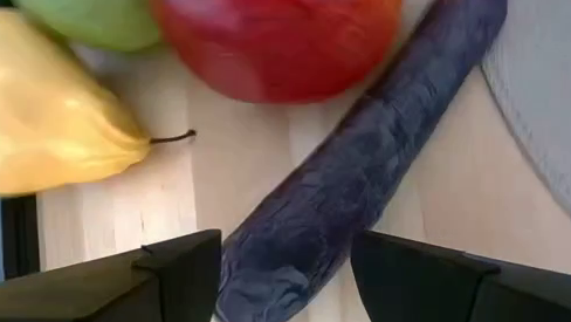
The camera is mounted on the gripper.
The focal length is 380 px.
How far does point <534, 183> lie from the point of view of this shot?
About 6.5 inches
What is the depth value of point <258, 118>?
About 7.6 inches
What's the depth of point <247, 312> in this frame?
About 4.7 inches
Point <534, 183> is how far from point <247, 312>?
About 5.1 inches
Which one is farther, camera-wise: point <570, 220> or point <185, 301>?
Point <570, 220>
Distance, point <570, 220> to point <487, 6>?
About 3.6 inches
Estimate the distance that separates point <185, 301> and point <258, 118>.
About 5.3 inches
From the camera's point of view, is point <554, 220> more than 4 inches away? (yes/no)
Yes
